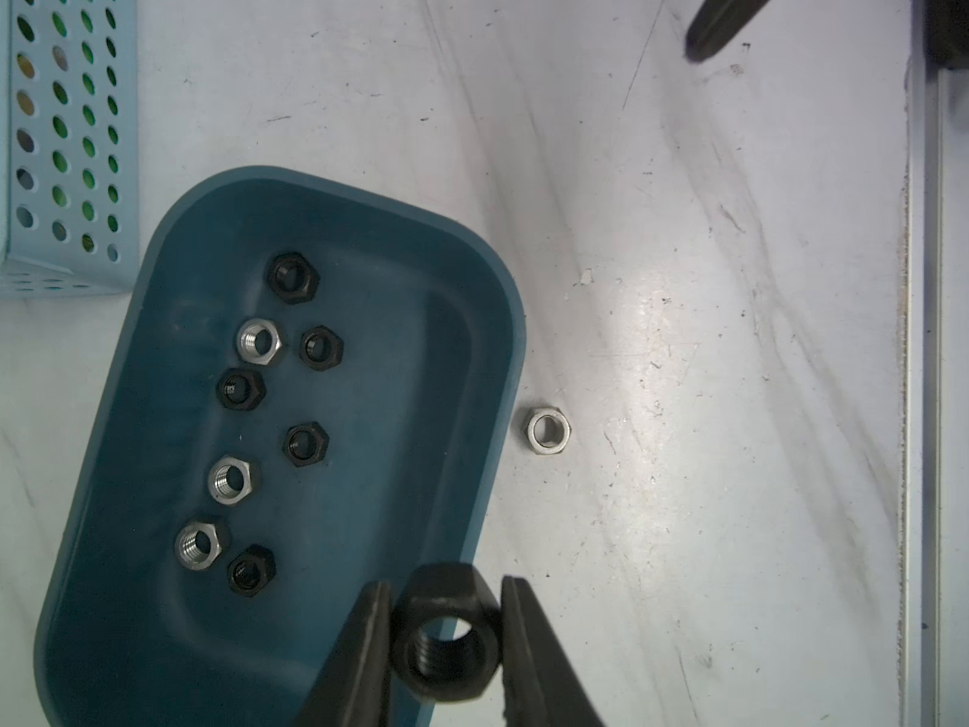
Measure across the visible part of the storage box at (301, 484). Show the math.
True span ≈ 16.3 cm
Endpoints: (94, 426), (479, 535)
Span in pixels = √((479 - 94)² + (535 - 426)²) = 400 px
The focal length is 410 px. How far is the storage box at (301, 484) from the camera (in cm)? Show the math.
Depth = focal length × true span / span in pixels = 410 × 16.3 / 400 = 16.7 cm
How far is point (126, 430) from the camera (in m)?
0.175
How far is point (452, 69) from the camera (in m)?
0.233
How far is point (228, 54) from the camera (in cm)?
23.0
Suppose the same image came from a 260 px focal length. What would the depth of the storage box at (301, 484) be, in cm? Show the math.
Depth = focal length × true span / span in pixels = 260 × 16.3 / 400 = 10.6 cm
